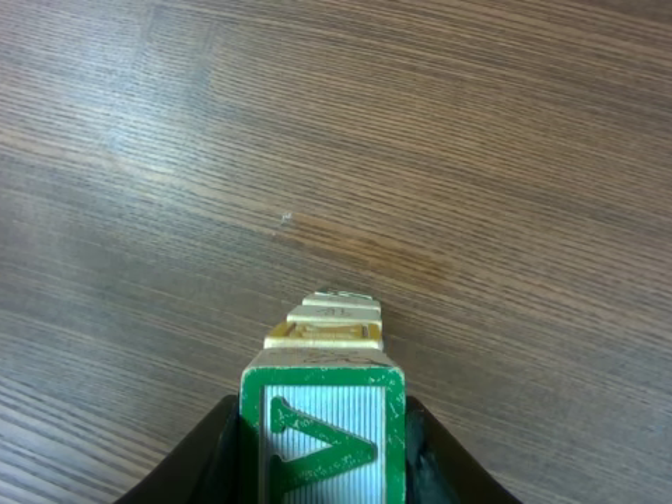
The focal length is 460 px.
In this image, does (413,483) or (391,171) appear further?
(391,171)

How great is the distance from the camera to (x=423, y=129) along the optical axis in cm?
23.3

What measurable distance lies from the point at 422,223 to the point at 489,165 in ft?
0.145

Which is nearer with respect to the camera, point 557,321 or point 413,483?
point 413,483

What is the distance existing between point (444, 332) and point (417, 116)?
11.0 centimetres

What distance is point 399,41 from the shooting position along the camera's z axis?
23.4 cm

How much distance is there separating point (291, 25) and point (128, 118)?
0.333ft

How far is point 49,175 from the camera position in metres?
0.245

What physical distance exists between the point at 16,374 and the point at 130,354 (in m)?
0.068

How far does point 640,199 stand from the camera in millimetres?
226

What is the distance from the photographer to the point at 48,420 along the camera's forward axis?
9.56 inches

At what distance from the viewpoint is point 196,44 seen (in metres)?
0.241

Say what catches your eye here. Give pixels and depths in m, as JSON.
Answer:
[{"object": "tower", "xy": [325, 419], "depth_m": 0.082}]

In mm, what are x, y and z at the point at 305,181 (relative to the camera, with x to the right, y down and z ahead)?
(-16, -37, 236)

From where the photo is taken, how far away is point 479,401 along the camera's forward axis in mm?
229

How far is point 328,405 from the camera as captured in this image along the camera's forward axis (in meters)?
0.082

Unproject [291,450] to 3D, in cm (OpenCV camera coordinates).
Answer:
(-0.8, 3.6, 8.2)

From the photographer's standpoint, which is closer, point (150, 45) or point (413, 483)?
point (413, 483)
